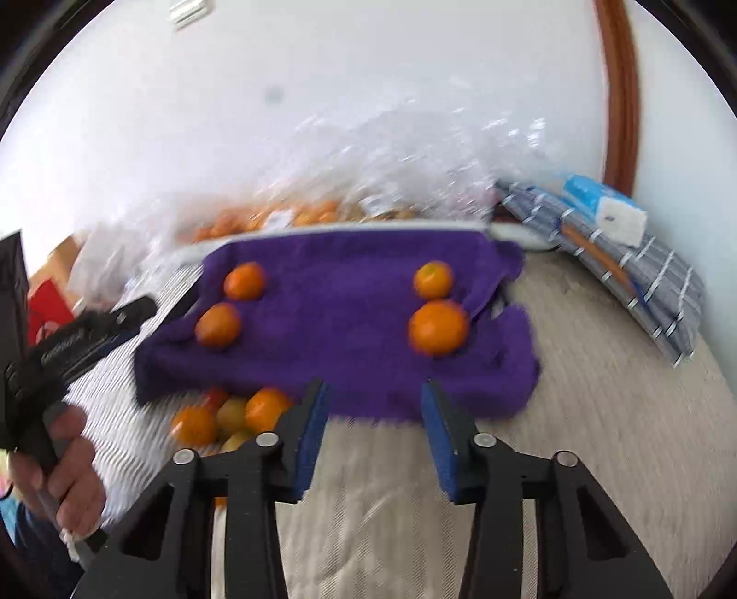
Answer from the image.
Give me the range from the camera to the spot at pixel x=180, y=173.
17.3 inches
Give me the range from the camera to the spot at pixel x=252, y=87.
13.6 inches
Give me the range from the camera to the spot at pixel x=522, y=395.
6.0 inches
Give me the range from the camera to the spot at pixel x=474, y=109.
14.0 inches
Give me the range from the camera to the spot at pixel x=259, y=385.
7.0 inches
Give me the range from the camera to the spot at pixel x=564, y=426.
6.0 inches
